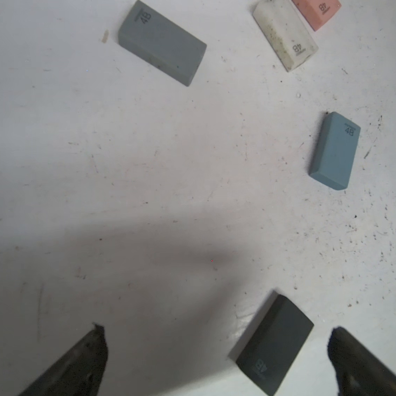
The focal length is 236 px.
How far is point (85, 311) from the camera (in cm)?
11.5
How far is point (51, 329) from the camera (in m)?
0.111
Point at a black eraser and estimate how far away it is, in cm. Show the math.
Location: (274, 349)
Edge pixels: (254, 332), (295, 357)
Size in pixels = sqrt((295 - 254)^2 + (357 - 332)^2) = 48 px
True size ≈ 2.6 cm
Depth = focal length * true size / size in pixels = 236 * 2.6 / 48 = 12.8 cm
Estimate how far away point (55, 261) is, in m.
0.114
